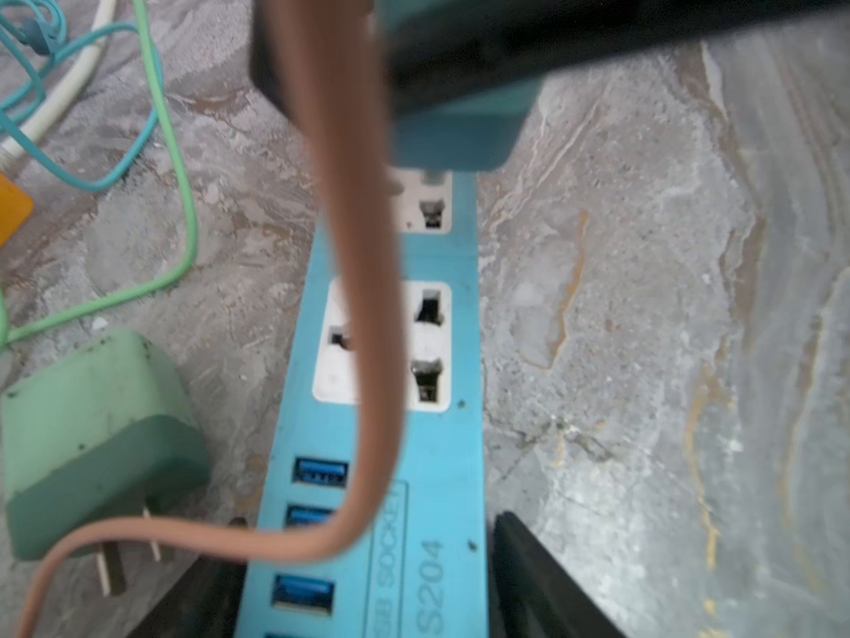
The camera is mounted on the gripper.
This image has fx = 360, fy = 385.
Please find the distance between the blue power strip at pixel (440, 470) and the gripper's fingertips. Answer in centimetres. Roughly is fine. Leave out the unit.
3
